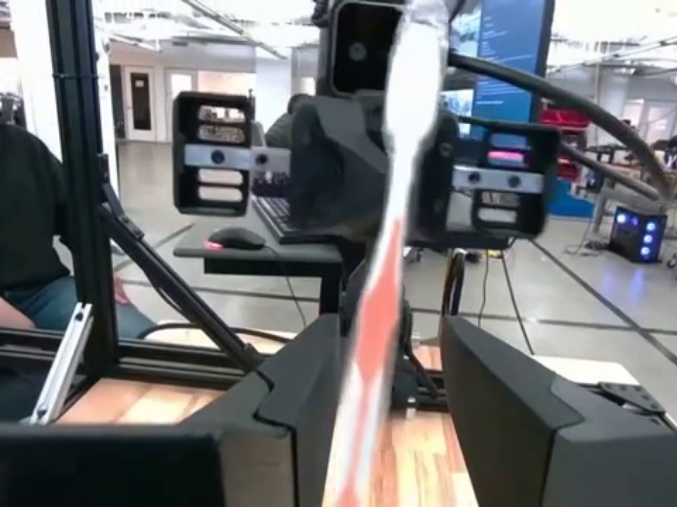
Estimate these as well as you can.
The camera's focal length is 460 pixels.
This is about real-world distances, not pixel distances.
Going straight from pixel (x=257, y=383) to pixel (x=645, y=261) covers 5.24 m.
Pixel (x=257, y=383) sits 0.07 m from the camera.
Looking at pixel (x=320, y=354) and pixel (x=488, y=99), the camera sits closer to pixel (x=320, y=354).
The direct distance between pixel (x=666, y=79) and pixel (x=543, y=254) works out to 2.32 m.
